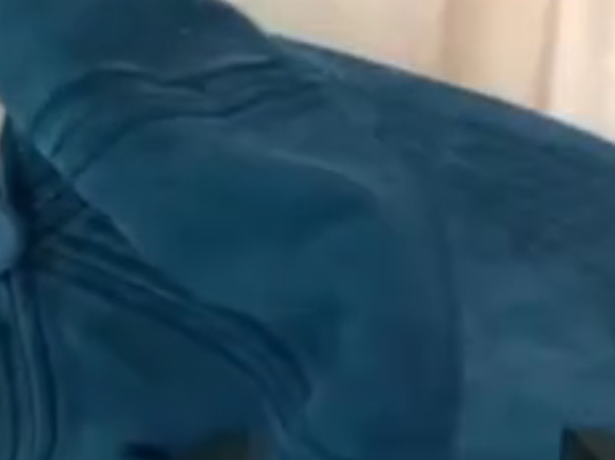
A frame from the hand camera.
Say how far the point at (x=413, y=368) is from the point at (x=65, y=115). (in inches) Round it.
3 in
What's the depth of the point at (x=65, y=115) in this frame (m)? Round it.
0.16 m
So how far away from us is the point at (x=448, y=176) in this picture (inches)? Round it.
7 in
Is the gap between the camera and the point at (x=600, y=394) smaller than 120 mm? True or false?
False
